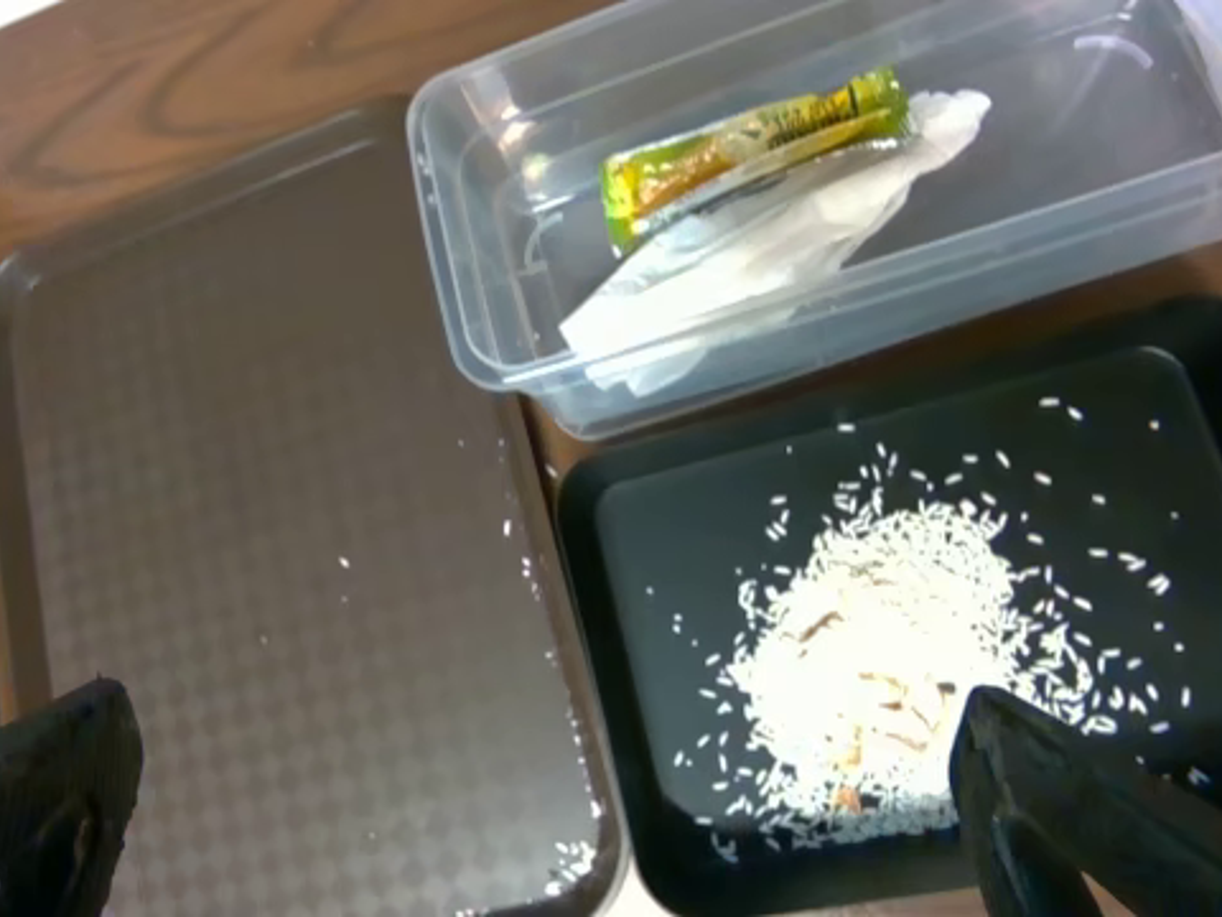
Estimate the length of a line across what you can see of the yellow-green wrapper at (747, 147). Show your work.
Physical span ~ 13.3 cm
Opposite edges: (606, 208), (898, 84)
Span in pixels = sqrt((898 - 606)**2 + (208 - 84)**2) = 317 px
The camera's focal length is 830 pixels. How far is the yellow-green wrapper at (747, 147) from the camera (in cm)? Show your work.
Depth = focal length * physical span / span in pixels = 830 * 13.3 / 317 = 34.8 cm
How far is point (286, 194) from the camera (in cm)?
44.5
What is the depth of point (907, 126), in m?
0.35
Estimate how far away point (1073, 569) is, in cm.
32.8
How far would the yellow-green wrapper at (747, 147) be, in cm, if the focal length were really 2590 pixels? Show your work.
Depth = focal length * physical span / span in pixels = 2590 * 13.3 / 317 = 108.7 cm
